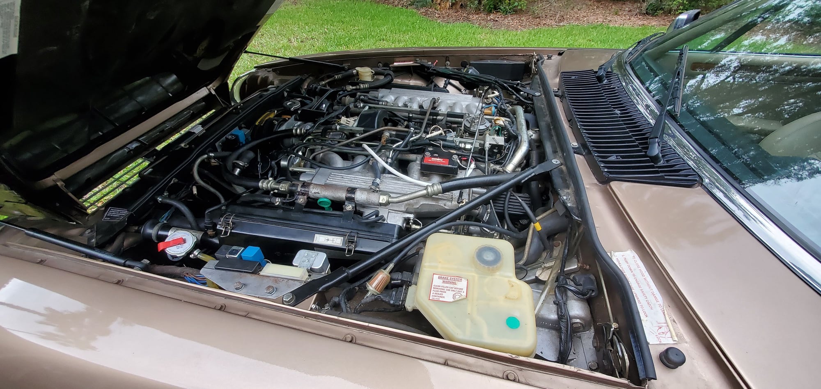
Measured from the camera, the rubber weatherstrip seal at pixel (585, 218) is 0.96 metres away.
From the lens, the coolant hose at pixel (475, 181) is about 1.18 metres away.
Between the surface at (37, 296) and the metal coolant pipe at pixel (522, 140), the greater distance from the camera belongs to the metal coolant pipe at pixel (522, 140).
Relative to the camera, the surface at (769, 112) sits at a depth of 1.12 metres.
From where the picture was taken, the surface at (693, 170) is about 1.04 metres away.
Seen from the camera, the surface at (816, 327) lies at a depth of 0.74 metres.
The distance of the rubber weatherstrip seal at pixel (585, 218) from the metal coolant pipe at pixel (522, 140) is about 0.47 metres.
